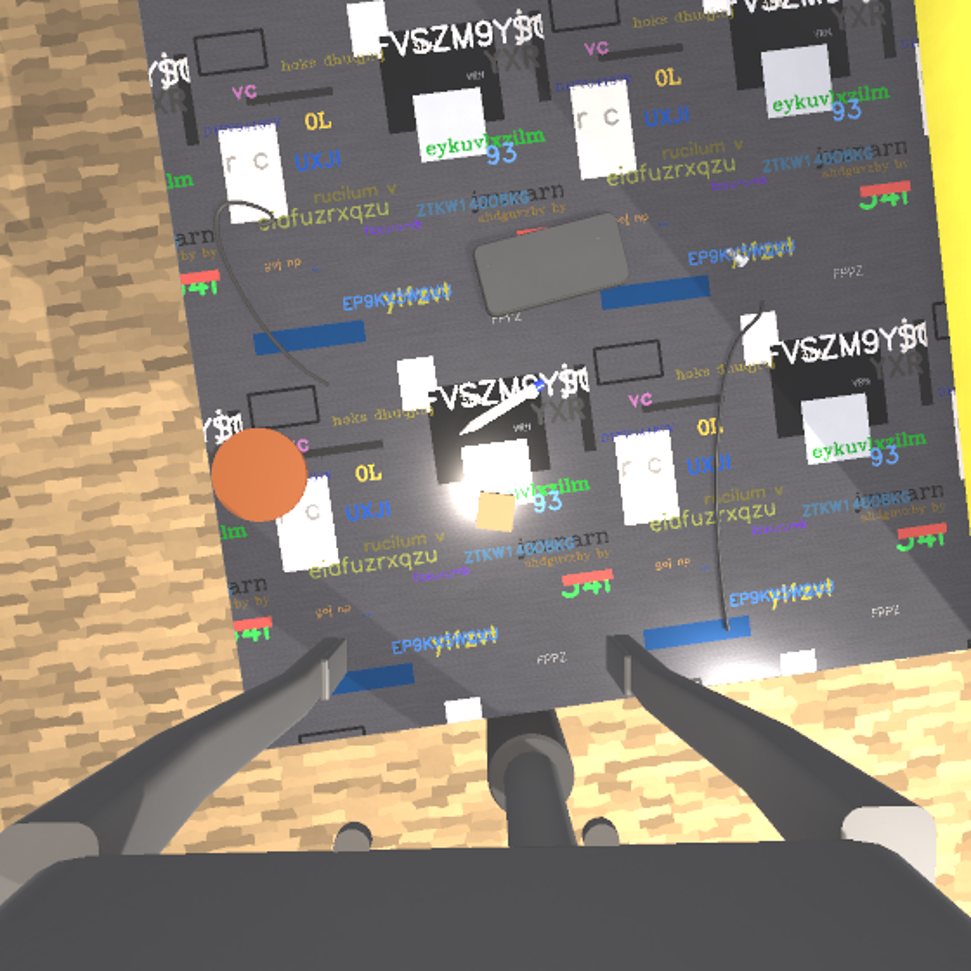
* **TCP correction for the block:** Right 2 cm / up 3 cm.
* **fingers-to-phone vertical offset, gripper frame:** Up 28 cm.
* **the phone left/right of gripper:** Right.
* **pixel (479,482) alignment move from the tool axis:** Right 0 cm / up 6 cm.
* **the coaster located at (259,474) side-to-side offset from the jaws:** Left 23 cm.
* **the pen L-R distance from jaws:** Right 3 cm.
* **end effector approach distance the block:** 24 cm.
